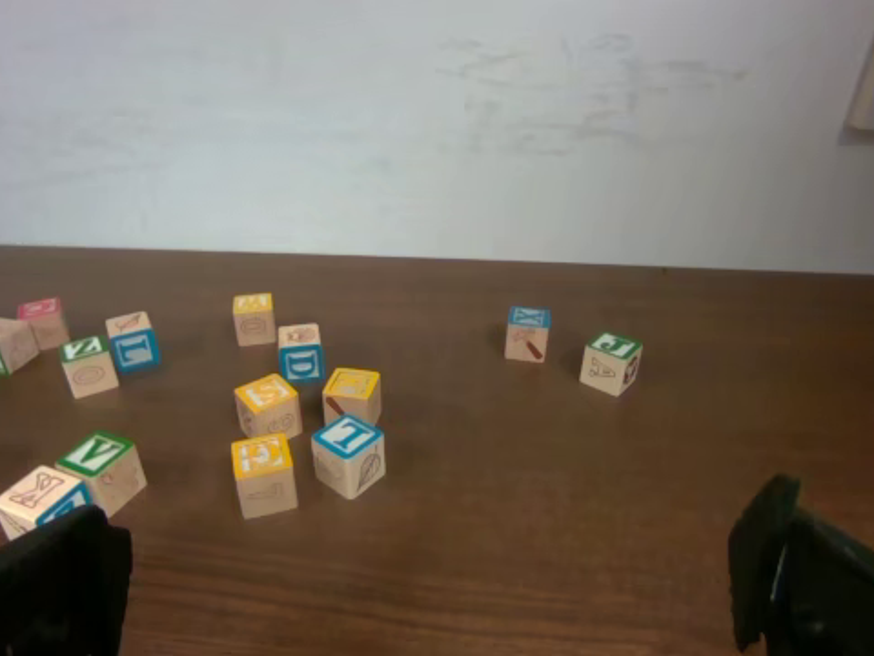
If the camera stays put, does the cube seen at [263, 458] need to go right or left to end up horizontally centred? right
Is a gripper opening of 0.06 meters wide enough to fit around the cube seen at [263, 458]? Yes.
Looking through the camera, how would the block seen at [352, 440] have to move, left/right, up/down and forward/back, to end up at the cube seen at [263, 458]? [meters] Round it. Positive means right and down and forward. -0.05, 0.01, -0.01
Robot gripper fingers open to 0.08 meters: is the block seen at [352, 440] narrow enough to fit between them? Yes.
